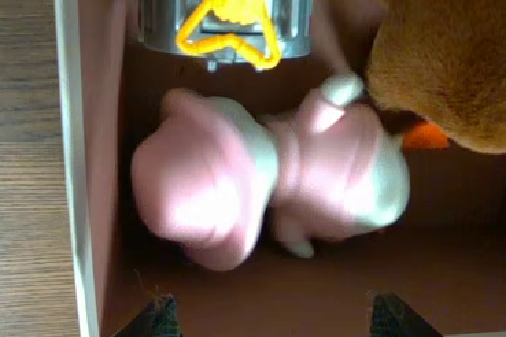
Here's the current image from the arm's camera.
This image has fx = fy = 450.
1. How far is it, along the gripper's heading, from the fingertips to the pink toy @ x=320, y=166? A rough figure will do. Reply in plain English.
Something like 72 millimetres.
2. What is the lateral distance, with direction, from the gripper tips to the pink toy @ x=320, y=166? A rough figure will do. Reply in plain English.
Roughly 15 millimetres right for the pink toy @ x=320, y=166.
